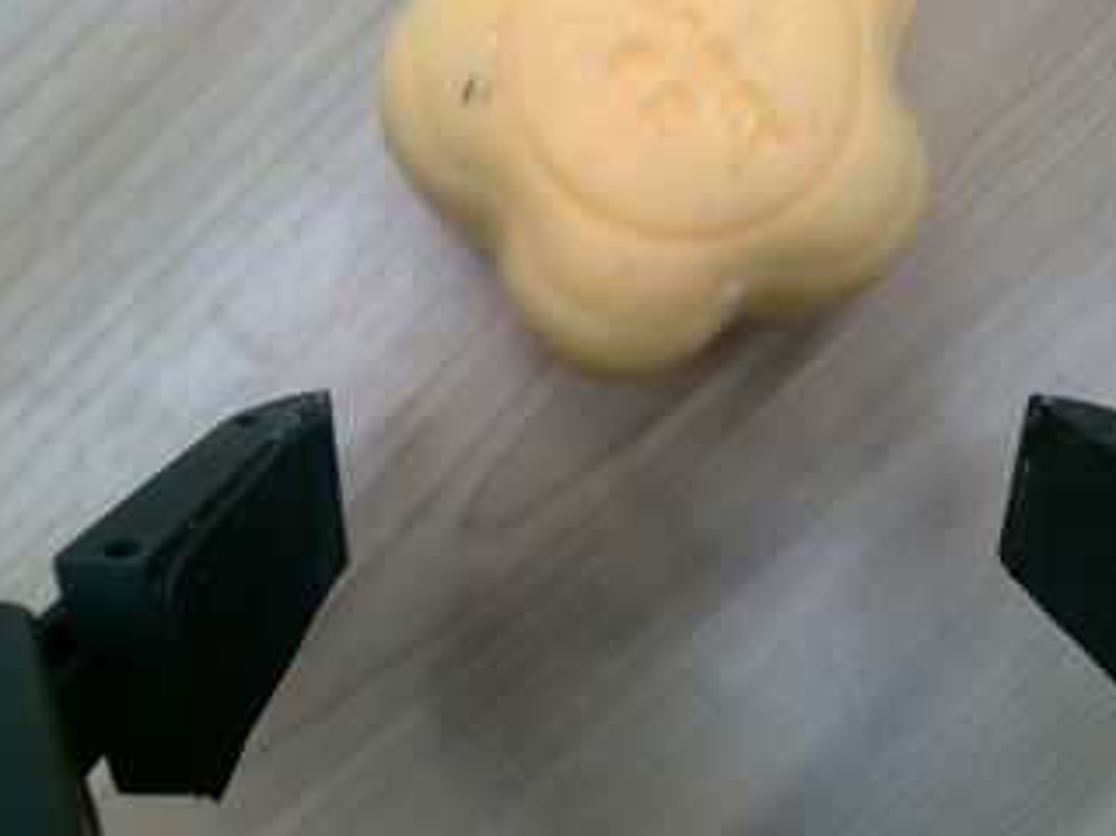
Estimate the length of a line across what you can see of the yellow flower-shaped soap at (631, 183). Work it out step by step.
True size ≈ 5.5 cm
Edges: (418, 183), (925, 183)
Apparent size = 925 - 418 = 507 px
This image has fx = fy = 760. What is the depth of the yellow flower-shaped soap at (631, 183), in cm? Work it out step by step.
Depth = focal length × true size / apparent size = 760 × 5.5 / 507 = 8.2 cm
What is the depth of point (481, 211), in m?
0.080
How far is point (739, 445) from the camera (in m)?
0.116
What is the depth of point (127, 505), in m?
0.068
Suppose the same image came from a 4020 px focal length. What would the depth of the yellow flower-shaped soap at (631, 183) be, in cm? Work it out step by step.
Depth = focal length × true size / apparent size = 4020 × 5.5 / 507 = 43.6 cm
